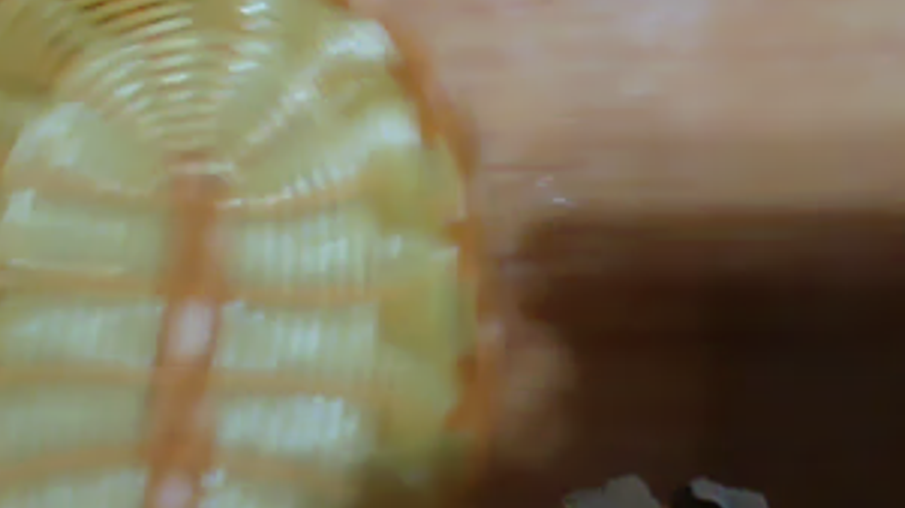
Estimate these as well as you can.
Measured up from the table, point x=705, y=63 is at 0.0 in.
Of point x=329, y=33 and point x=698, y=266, point x=329, y=33 is higher.
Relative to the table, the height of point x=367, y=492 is 0.6 in.
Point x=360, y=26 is 1.1 in above the table.
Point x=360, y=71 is 0.8 in above the table.
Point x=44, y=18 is 0.8 in above the table.
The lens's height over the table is 12.3 in.
